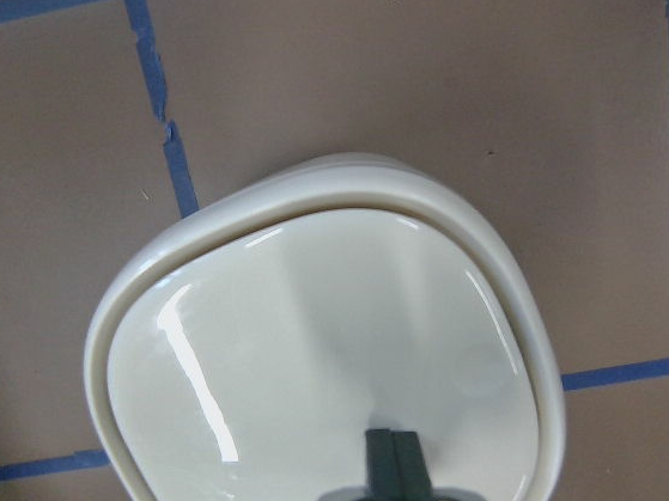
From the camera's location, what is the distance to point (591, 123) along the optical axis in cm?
26.1

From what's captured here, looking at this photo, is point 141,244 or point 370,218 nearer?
point 370,218

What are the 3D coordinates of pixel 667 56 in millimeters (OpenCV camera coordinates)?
(154, -90, 252)

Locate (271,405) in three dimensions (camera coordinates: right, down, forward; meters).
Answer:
(-0.018, 0.045, 0.159)

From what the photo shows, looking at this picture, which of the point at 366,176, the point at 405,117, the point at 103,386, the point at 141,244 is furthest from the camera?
the point at 141,244

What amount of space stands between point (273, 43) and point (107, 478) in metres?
0.26

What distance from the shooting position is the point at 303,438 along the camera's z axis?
16.2 cm

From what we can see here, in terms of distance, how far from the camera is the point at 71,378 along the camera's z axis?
310 mm

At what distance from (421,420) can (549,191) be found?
0.523 ft

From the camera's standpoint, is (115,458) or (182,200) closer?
(115,458)

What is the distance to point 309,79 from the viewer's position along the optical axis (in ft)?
0.86

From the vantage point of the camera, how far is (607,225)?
0.27m

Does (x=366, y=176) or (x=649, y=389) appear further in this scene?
(x=649, y=389)

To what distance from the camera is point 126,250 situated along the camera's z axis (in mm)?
289

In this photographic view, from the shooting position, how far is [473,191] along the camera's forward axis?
0.27 m

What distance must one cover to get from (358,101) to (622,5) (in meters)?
0.13

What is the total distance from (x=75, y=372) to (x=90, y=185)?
0.346 ft

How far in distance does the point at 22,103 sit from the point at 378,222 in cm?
21.8

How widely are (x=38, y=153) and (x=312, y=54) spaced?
144mm

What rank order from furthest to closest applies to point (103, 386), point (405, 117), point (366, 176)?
point (405, 117) > point (103, 386) > point (366, 176)

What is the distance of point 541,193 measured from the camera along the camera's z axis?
0.886ft

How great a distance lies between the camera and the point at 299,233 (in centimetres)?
14.2

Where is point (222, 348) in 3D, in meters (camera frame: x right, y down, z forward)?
(-0.031, 0.027, 0.154)
